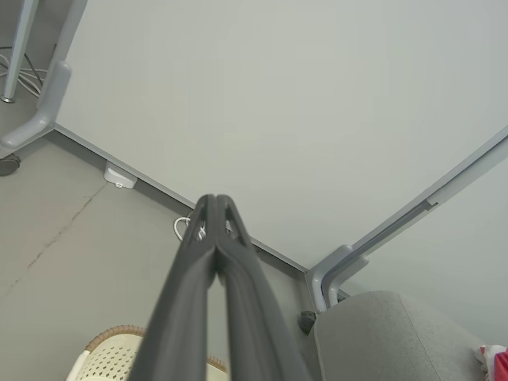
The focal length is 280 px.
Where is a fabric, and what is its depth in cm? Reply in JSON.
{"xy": [396, 351], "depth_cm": 51.9}
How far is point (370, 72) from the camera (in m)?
0.632
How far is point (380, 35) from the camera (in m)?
0.592
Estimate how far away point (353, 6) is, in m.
0.568
